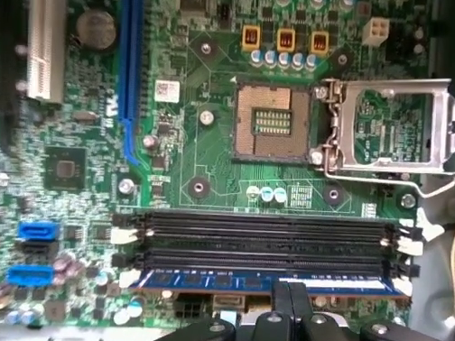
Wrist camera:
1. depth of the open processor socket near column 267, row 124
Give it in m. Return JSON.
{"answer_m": 0.195}
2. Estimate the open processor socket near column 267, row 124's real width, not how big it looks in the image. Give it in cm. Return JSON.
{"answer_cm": 3.9}
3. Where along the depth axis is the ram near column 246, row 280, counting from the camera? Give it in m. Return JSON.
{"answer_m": 0.186}
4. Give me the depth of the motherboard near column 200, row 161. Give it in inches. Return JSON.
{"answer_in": 7.7}
